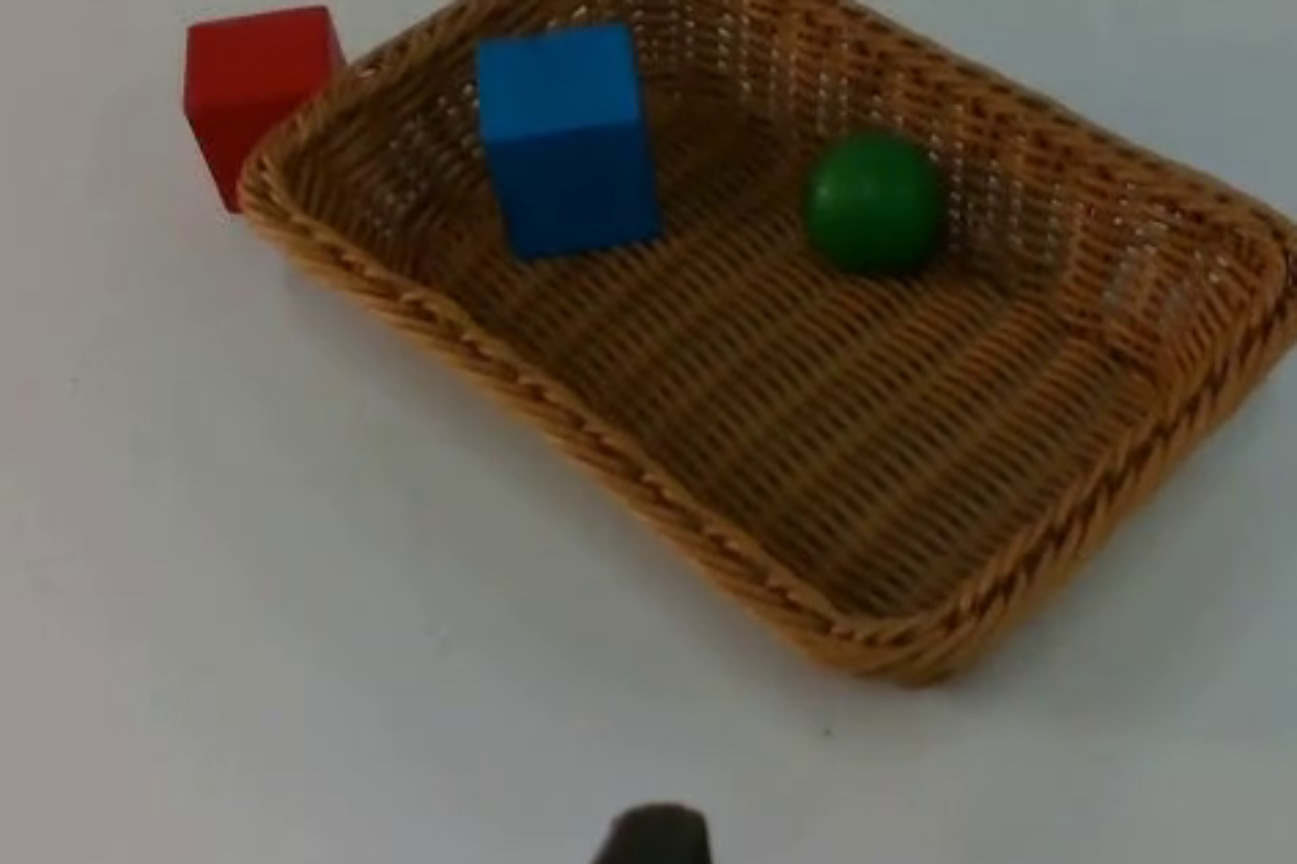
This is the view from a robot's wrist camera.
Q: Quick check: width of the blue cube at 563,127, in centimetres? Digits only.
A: 4.9
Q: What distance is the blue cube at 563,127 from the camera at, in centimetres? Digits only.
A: 50.5
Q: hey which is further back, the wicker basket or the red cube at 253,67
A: red cube
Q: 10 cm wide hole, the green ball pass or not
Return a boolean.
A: true
